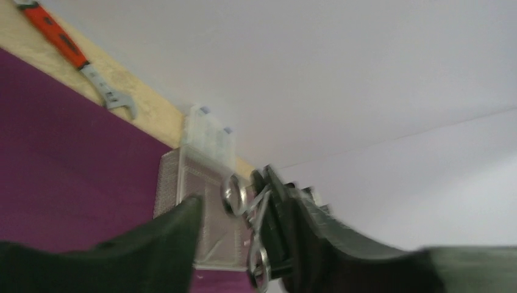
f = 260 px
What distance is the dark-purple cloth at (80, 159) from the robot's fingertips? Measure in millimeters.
386 millimetres.
